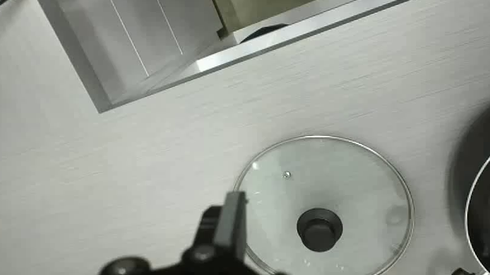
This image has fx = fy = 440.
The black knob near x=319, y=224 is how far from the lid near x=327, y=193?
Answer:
6.2 centimeters
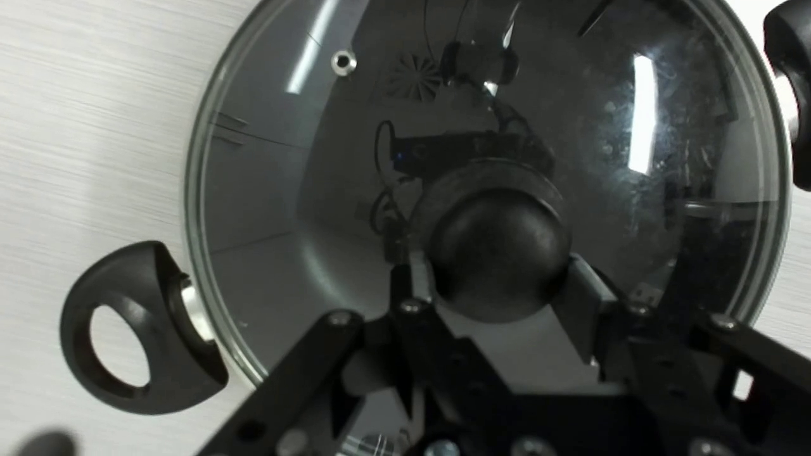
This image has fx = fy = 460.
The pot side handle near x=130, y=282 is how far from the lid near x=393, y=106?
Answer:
14.7 centimeters
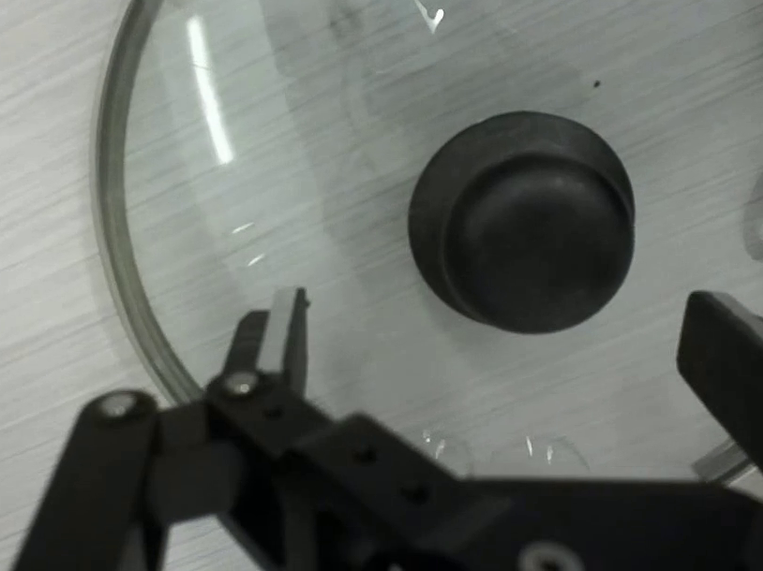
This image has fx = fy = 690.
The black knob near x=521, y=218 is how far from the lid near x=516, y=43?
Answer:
7.5 centimeters
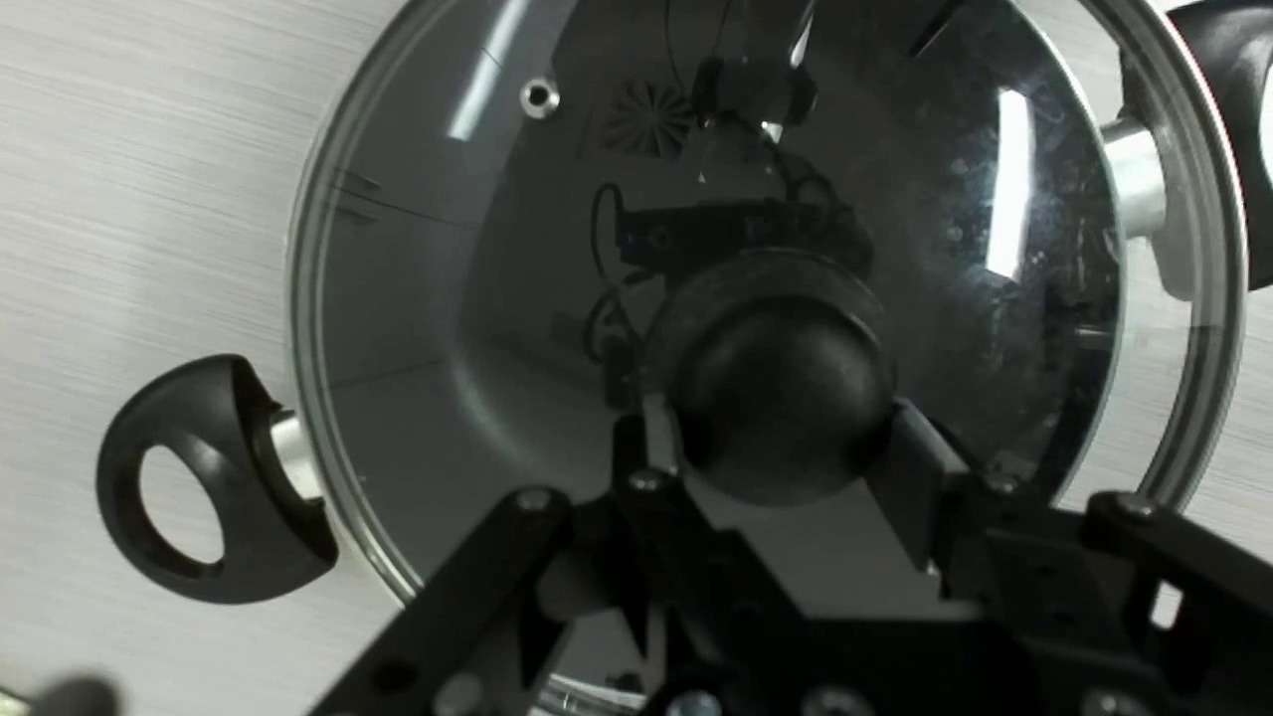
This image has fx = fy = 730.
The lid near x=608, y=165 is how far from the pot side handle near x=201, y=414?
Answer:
15.7 centimeters
